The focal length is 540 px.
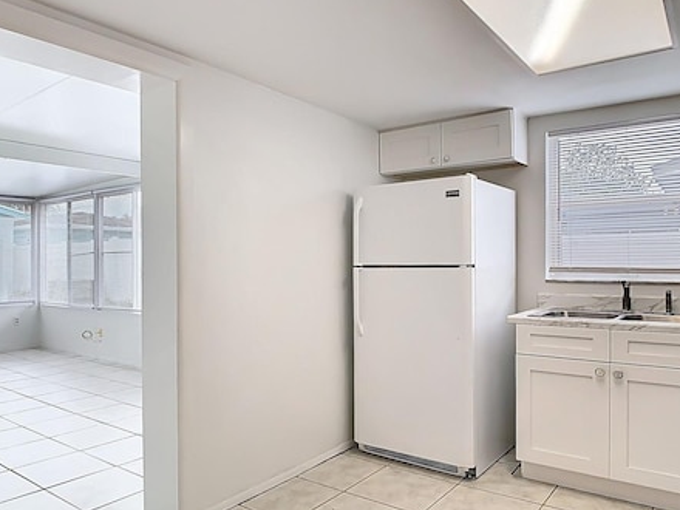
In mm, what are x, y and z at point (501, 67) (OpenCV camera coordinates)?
(775, -902, 2693)

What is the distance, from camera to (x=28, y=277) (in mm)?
7832

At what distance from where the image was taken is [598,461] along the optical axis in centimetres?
279

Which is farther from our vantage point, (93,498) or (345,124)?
(345,124)

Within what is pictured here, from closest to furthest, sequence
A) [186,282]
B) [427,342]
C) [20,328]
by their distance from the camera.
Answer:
[186,282]
[427,342]
[20,328]

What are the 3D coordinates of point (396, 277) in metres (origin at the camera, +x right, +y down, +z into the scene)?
(0.34, 0.14, 3.31)

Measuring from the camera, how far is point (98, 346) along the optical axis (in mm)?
6753

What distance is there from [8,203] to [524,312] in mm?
7442

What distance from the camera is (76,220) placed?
7195 millimetres

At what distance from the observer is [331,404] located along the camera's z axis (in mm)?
3413

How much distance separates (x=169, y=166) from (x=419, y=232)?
4.87 feet

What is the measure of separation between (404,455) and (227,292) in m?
1.53

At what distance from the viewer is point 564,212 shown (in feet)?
11.8

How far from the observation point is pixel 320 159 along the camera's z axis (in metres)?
3.36

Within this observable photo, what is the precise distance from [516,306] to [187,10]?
2.75 meters

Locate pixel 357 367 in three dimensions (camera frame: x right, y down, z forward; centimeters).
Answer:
(11, 72, 347)

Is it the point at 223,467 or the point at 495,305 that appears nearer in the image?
the point at 223,467

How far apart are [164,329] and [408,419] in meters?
1.59

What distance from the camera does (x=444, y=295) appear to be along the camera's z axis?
3.13 meters

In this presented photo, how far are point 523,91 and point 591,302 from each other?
1.36 meters

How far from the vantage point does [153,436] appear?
2519mm

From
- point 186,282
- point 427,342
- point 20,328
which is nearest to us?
point 186,282

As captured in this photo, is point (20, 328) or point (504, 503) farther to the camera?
point (20, 328)
